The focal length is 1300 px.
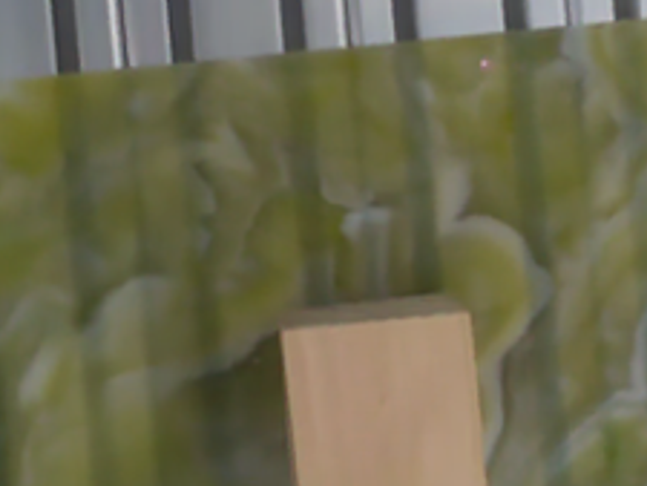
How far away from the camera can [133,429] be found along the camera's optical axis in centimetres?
45.7

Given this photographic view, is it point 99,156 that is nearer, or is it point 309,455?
point 309,455

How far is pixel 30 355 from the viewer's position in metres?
0.45

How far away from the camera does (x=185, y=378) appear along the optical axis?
0.46 m

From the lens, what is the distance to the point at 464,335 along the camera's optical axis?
0.41m

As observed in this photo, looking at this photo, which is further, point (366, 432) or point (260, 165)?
point (260, 165)

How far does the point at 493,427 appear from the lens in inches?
18.39

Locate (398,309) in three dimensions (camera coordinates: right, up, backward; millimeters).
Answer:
(25, -22, -430)

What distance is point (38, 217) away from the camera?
45.1 cm

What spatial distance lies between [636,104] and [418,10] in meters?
0.09

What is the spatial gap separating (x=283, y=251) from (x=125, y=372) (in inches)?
2.74

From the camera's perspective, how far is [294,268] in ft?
1.50

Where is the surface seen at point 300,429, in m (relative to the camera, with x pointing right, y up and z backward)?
(-0.007, -0.058, -0.404)

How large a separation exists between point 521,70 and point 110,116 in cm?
14.7

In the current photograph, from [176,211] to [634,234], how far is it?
6.44 inches

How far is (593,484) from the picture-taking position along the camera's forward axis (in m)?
0.47
